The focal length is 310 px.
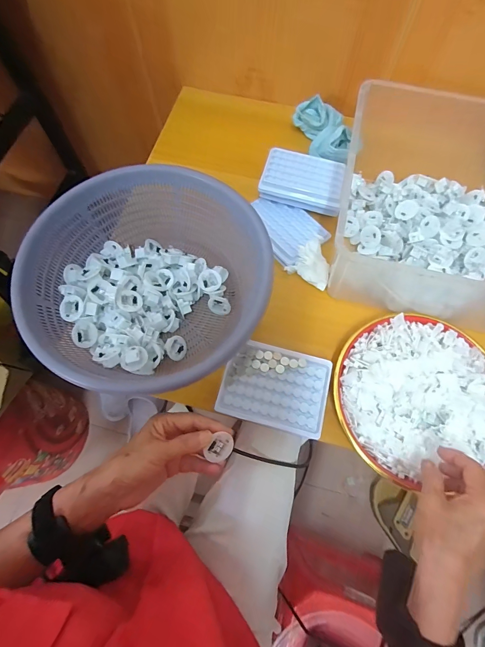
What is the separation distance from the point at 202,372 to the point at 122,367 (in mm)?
116

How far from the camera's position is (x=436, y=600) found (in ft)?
0.84

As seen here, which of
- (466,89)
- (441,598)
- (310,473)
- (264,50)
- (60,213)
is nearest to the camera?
(441,598)

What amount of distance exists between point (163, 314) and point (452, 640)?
1.382 feet

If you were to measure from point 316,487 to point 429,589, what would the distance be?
597mm

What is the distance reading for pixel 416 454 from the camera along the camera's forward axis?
1.207 ft

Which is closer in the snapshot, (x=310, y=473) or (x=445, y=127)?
(x=445, y=127)

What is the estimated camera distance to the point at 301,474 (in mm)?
816

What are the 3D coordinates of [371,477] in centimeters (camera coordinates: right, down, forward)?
(33.9, 40.5, 83.2)

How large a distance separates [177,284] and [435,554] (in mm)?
399

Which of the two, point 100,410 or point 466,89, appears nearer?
point 466,89

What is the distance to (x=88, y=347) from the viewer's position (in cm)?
38.4

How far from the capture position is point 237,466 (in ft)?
1.41

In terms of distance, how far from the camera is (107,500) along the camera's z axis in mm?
291

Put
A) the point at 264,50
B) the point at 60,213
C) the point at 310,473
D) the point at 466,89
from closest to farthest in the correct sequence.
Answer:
the point at 60,213 < the point at 466,89 < the point at 264,50 < the point at 310,473

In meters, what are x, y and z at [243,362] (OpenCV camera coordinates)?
(0.001, 0.049, 0.398)

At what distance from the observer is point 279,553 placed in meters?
0.42

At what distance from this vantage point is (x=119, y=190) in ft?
1.37

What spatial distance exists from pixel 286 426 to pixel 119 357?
8.50 inches

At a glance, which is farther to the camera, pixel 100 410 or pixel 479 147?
pixel 100 410

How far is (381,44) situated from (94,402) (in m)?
0.97

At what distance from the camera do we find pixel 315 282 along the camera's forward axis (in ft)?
1.53

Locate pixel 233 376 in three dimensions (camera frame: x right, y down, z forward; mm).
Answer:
(-11, 66, 392)
